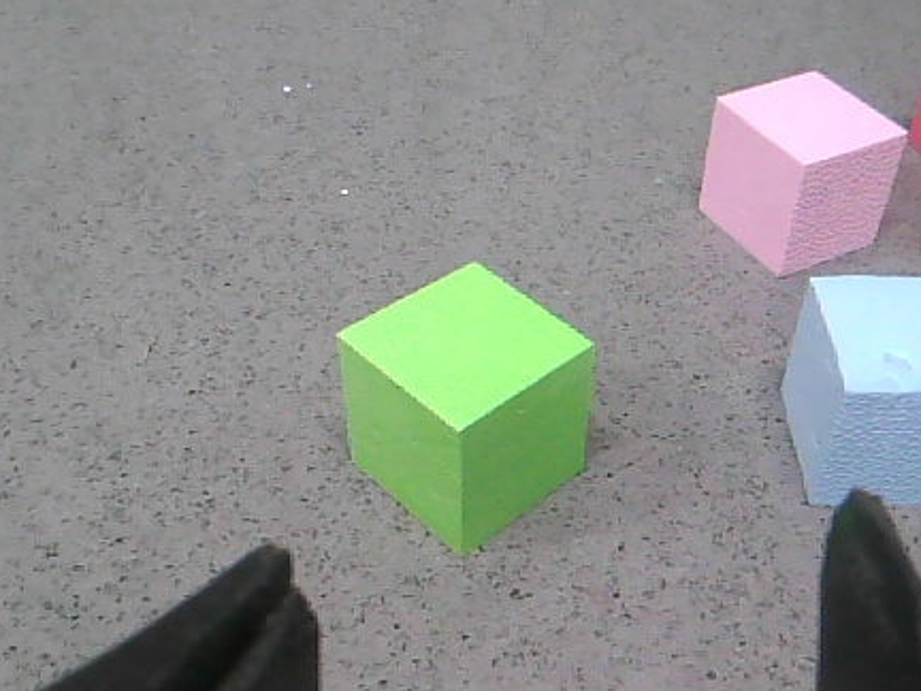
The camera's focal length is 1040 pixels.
Tell me how wide the pink cube at column 800, row 163 is. (in centimetres) A rough figure will do. Digits only.
8

